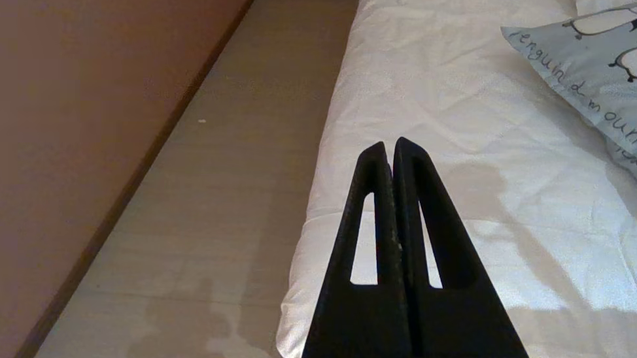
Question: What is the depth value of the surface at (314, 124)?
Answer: Approximately 1569 mm

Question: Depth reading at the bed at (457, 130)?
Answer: Approximately 656 mm

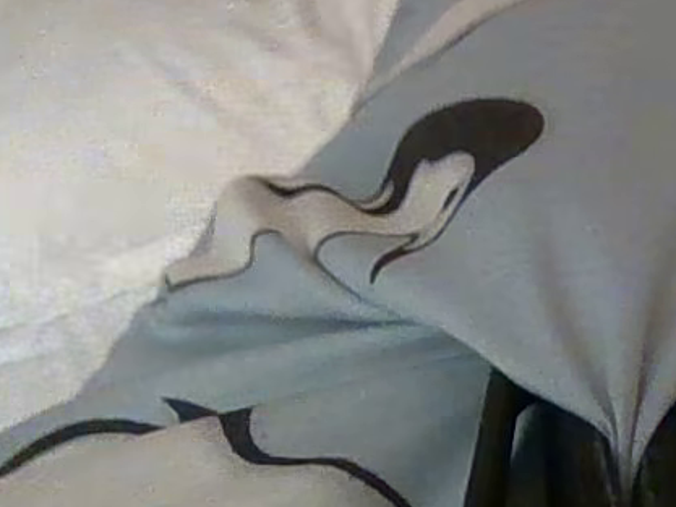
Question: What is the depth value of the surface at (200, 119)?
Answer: Approximately 940 mm

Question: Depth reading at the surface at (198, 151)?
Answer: Approximately 943 mm

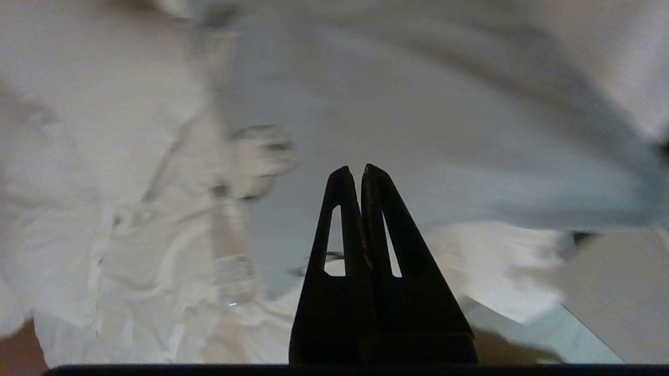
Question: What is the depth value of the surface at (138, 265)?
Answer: Approximately 894 mm

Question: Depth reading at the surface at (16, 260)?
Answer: Approximately 925 mm

